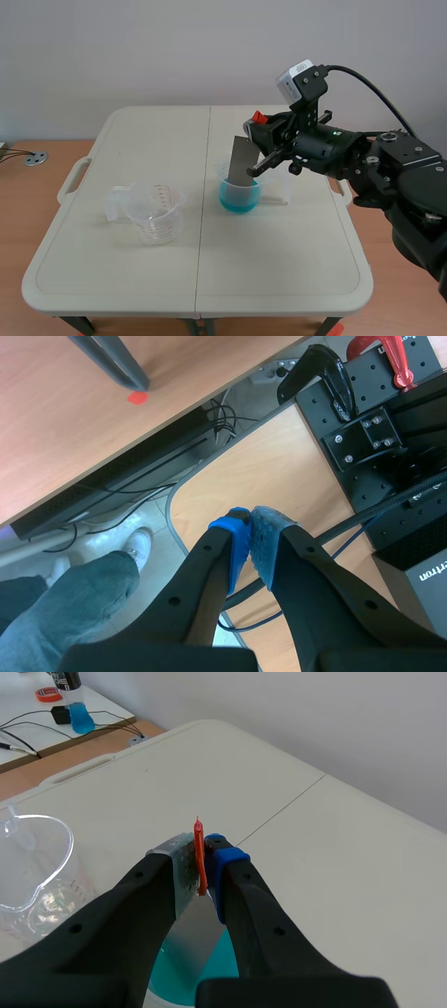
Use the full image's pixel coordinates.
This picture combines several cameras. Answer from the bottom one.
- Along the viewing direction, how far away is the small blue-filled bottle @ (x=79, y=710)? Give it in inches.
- 33.0 in
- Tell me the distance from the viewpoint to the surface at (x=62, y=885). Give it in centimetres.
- 21.2 cm
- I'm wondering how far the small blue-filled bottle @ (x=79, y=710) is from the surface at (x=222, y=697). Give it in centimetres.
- 47.6 cm
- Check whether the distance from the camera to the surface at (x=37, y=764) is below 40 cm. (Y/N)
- N
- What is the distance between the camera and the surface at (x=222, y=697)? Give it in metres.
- 0.682 m
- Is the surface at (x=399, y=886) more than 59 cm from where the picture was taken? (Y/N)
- N
